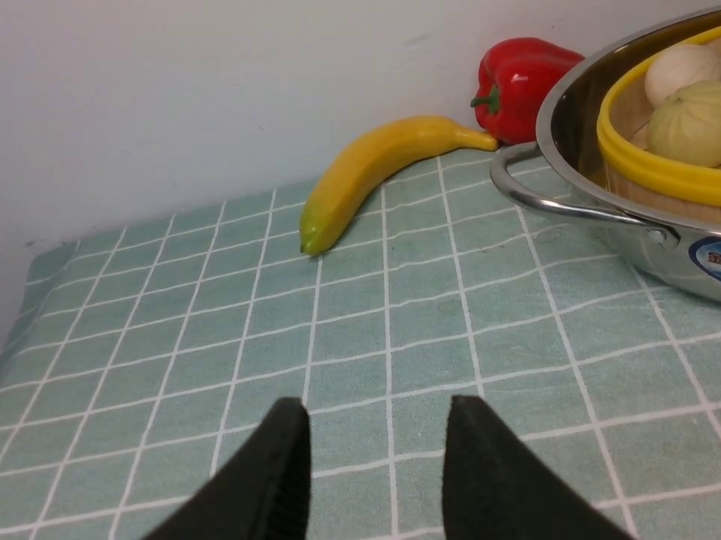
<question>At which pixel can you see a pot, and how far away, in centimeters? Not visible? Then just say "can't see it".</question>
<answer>(629, 248), 34.8 cm</answer>
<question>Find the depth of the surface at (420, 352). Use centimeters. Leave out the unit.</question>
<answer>37.7</answer>
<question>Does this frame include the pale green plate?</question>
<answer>no</answer>
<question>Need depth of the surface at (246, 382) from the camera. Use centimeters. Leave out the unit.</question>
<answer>40.1</answer>
